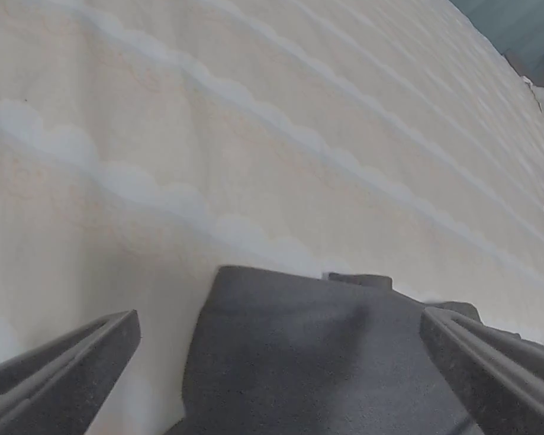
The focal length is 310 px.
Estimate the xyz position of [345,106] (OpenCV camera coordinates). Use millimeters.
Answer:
(56, -83, 218)

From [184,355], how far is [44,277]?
58 millimetres

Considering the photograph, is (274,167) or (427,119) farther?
(427,119)

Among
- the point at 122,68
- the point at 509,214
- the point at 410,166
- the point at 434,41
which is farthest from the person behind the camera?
the point at 434,41

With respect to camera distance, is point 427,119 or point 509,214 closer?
point 427,119

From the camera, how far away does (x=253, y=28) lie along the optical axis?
0.196m

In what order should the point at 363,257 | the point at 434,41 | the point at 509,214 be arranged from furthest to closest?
the point at 434,41
the point at 509,214
the point at 363,257

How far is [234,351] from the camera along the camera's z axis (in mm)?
120

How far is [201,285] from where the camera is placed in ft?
0.407

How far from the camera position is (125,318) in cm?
8.7

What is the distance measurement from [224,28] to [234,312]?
0.571 feet

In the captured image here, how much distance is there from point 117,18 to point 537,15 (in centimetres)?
185.3

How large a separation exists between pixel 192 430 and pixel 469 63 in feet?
2.424

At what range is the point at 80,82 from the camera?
4.68 inches

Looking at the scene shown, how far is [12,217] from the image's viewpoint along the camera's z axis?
92 mm

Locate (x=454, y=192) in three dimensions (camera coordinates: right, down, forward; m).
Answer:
(0.172, -0.019, 0.265)

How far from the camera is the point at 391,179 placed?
0.216 metres

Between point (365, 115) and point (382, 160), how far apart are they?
0.040m

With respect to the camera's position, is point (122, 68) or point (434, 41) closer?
point (122, 68)

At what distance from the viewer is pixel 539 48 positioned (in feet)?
3.801

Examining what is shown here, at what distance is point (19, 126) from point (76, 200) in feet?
0.133

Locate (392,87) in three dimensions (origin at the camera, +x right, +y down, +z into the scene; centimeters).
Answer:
(12.0, -12.6, 27.3)

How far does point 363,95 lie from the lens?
23.8cm
